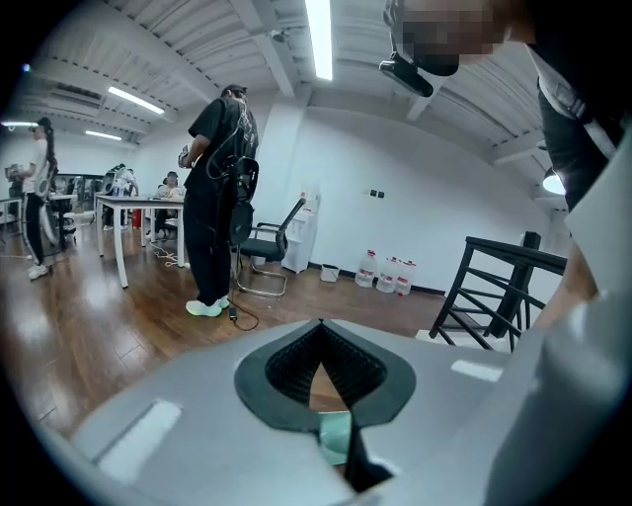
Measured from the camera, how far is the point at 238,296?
1.213m

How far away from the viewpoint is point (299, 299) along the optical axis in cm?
141.4

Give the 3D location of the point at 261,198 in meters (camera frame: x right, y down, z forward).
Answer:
(-0.825, -0.746, 2.056)

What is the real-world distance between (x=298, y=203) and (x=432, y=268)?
2.356 m

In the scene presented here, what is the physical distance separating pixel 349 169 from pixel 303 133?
93.8 centimetres

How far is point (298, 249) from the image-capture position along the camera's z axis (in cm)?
197.4

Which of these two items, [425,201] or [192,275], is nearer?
[192,275]

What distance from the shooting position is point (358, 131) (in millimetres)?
1904

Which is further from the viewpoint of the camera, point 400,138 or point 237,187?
point 400,138

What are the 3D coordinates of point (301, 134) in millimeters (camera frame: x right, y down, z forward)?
(-244, -1804, 2014)

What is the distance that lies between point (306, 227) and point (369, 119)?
2.017 m

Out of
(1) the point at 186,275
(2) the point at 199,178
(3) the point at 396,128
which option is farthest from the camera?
(3) the point at 396,128

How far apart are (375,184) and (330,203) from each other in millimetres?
745

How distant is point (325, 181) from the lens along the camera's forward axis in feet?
6.963

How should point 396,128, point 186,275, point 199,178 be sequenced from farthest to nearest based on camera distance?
1. point 396,128
2. point 186,275
3. point 199,178

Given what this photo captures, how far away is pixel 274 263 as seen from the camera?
224.5 cm

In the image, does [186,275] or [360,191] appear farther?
[360,191]

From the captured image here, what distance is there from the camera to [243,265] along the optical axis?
189.1cm

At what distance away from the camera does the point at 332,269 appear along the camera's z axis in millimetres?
1963

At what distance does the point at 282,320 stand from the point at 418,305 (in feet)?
5.713

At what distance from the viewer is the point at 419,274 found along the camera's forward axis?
7.065 feet

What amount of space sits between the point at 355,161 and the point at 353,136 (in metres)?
0.416

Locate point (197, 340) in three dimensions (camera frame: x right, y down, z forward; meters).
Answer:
(-0.716, 0.553, 0.666)
